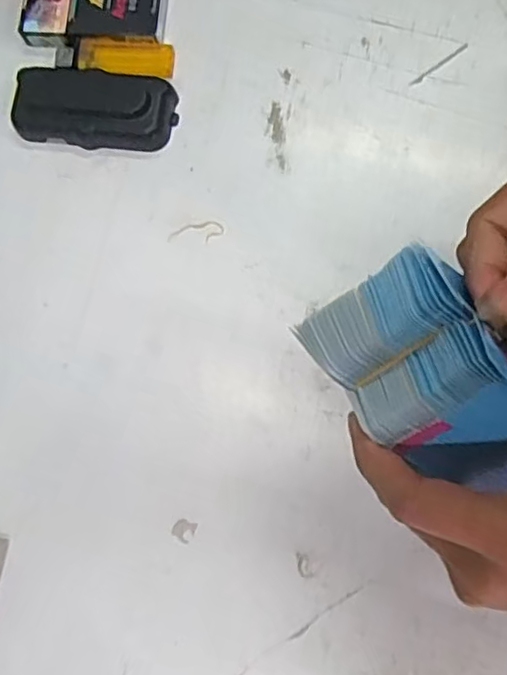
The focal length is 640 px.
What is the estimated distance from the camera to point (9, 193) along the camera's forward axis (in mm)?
443

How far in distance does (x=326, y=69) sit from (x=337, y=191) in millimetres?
92

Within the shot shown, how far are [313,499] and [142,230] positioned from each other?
0.203 metres

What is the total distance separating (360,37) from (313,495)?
31.5 cm

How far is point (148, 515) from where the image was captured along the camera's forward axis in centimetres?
39.6

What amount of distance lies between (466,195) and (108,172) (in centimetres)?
24.2

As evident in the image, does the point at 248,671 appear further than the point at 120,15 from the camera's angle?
No

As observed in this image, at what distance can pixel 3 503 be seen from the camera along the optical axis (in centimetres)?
40.4

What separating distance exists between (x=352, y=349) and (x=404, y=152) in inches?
8.55

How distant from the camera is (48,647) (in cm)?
38.7

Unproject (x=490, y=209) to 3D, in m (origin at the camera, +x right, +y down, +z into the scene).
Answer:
(0.097, -0.053, 0.251)

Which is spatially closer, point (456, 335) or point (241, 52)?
point (456, 335)

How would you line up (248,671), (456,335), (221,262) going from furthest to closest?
(221,262)
(248,671)
(456,335)

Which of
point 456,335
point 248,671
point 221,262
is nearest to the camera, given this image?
point 456,335

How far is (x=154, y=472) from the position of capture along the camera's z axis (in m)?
0.401

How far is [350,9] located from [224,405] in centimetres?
29.6

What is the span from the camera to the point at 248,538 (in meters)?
0.389

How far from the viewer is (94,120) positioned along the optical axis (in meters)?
0.425

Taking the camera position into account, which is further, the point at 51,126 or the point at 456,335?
the point at 51,126

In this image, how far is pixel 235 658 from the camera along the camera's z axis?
1.234 feet

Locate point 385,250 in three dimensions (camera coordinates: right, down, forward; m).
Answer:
(0.089, -0.059, 0.418)

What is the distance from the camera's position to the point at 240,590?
384mm

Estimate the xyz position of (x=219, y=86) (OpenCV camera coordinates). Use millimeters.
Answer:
(-23, -179, 447)
